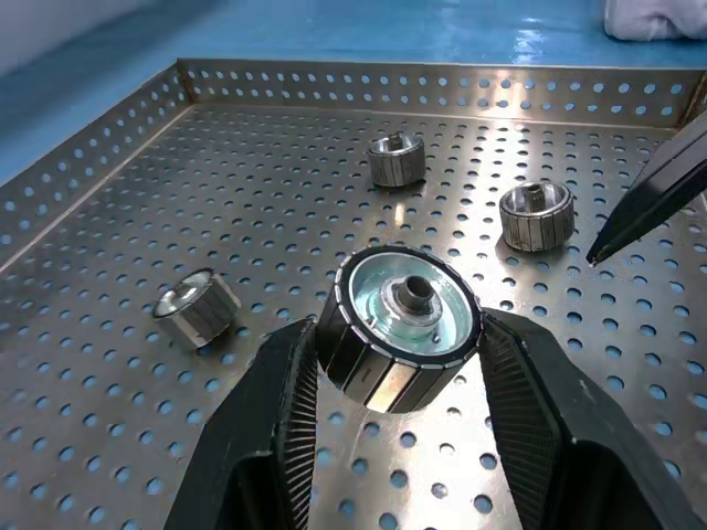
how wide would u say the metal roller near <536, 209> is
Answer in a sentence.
Edge to edge, the metal roller near <536, 209> spans 3.6 cm.
